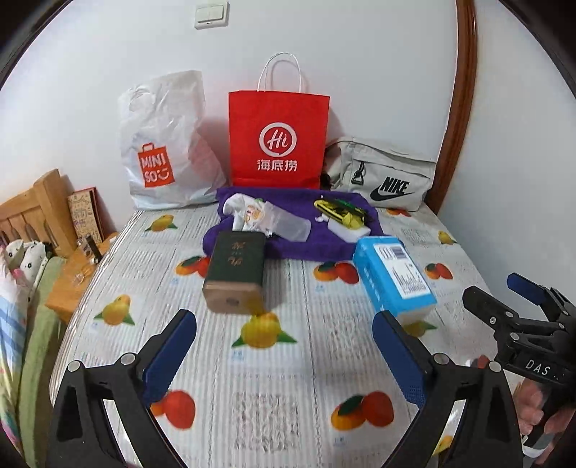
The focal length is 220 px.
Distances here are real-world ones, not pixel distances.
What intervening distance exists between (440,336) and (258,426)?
0.313m

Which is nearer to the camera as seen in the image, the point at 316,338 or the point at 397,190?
the point at 316,338

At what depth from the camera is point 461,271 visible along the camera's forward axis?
1.331ft

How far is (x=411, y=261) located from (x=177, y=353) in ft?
1.201

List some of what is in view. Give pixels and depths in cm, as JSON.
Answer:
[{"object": "grey Nike bag", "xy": [385, 176], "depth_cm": 51.8}, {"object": "red paper bag", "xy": [279, 140], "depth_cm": 46.6}, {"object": "yellow-green packet", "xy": [346, 212], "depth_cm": 43.4}, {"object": "blue box", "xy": [392, 277], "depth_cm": 30.4}, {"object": "white Miniso bag", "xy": [162, 151], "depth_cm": 37.2}, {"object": "dark green box", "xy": [234, 270], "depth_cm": 29.0}]

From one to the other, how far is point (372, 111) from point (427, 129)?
233 mm

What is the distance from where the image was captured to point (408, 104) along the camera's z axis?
0.505 meters

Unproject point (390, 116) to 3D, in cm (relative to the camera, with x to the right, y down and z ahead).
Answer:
(32.8, -41.4, 53.6)

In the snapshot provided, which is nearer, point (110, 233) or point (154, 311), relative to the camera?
point (154, 311)

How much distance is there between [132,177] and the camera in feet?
1.374

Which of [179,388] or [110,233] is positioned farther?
[110,233]

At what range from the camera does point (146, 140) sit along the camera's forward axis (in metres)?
0.354

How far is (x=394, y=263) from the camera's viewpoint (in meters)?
0.327

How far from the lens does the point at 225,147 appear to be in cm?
57.3

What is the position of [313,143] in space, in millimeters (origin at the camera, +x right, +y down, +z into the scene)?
(69, -251, 473)

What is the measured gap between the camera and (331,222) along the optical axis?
1.511 ft

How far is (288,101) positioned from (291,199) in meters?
0.240

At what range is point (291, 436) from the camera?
185 millimetres
